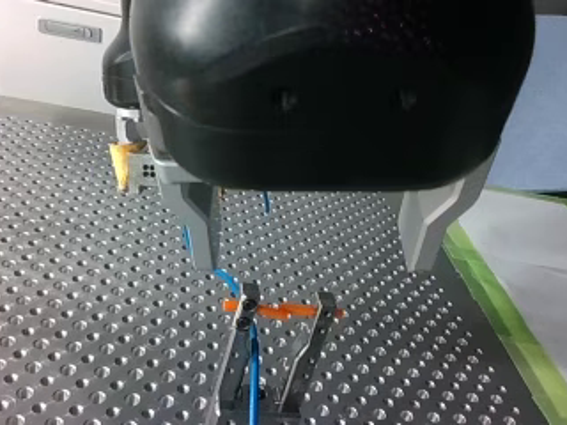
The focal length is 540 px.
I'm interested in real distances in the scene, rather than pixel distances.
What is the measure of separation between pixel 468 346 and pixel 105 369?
28.8 centimetres

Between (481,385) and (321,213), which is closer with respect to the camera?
(481,385)

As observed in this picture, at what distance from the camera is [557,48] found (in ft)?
3.75

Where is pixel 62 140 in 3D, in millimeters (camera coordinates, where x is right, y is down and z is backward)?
(-243, -79, -593)

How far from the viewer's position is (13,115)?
0.62 metres

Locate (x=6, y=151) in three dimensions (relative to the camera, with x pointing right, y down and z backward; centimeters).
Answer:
(-28.2, -6.2, -54.6)

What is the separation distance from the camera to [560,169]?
0.88m

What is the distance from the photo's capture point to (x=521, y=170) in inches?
34.05

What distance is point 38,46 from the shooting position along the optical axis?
1.03 meters

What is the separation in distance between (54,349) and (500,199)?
64.2 centimetres

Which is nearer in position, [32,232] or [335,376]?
[335,376]

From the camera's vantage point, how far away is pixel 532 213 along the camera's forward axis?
75.5 centimetres

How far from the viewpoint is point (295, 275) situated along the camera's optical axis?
47.3cm

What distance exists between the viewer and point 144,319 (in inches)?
14.92

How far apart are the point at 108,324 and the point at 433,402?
23.3cm

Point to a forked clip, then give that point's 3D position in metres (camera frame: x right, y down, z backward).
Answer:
[318, 330], at (0.011, 0.037, -0.170)

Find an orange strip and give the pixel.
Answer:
[282,314]

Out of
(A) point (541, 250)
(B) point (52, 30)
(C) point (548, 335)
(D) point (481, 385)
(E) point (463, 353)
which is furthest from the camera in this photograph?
(B) point (52, 30)

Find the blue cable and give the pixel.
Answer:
(256,363)

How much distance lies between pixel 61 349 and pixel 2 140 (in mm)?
313
